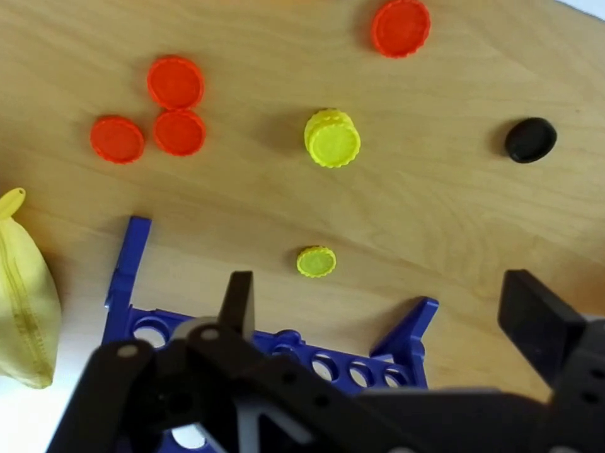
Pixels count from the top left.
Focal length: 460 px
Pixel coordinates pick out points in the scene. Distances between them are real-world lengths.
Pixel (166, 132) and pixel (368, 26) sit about 13 cm from each other.
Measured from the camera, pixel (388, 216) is 35 cm away.
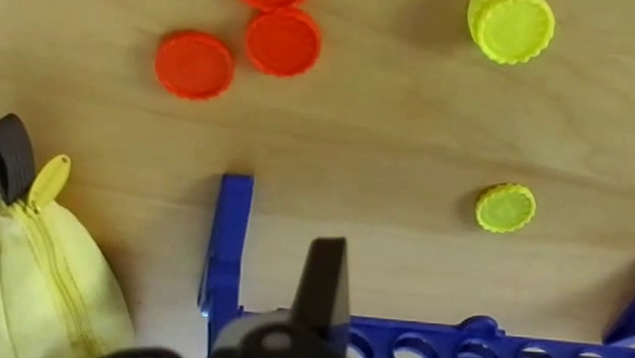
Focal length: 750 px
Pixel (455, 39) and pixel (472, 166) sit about 8 cm from each other.
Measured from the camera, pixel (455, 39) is 32 cm away.
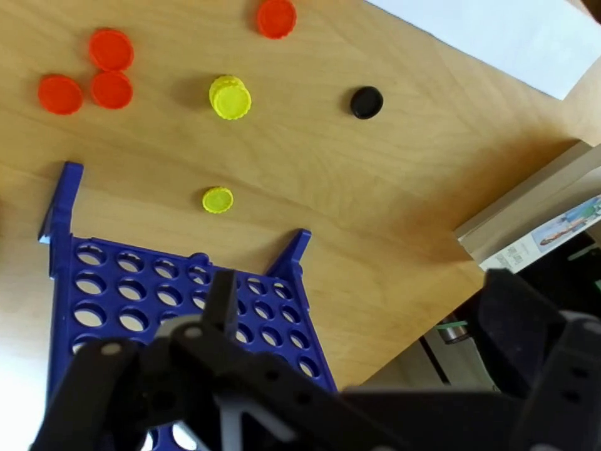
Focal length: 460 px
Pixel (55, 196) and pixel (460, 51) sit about 40 cm from each other.
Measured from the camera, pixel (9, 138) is 37 cm away.
